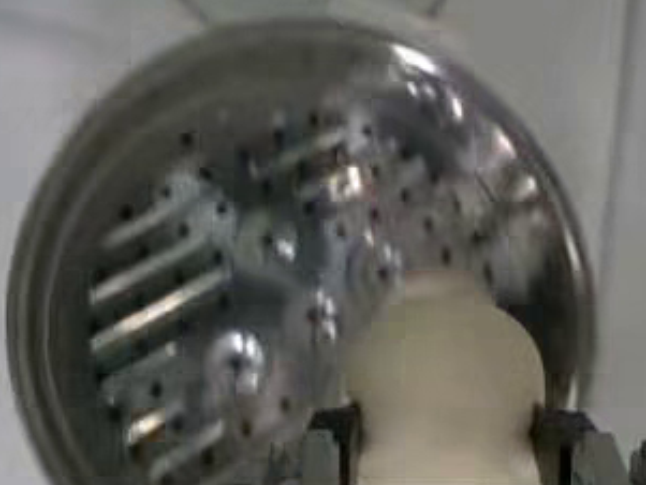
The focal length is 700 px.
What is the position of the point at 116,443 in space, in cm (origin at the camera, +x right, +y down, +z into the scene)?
(-10.5, 10.4, 37.7)

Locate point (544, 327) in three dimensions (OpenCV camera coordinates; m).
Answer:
(0.123, 0.047, 0.376)

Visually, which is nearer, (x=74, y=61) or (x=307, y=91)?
(x=307, y=91)

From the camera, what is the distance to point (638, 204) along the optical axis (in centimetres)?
63.0

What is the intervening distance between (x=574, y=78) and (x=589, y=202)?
123 mm

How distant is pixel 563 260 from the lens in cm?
37.2

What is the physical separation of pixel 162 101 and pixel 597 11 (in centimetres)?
49.9

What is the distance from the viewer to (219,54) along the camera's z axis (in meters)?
0.36

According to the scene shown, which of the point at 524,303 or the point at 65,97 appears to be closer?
the point at 524,303

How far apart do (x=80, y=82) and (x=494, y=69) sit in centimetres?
35.0

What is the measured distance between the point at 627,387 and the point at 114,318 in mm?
423

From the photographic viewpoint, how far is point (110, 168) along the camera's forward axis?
363 millimetres

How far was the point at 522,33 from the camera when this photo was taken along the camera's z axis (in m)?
0.65

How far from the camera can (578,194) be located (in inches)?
24.95

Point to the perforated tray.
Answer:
[181,288]

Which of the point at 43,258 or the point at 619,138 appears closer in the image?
the point at 43,258

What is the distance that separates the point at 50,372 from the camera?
0.35 metres

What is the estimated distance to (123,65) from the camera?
0.56m
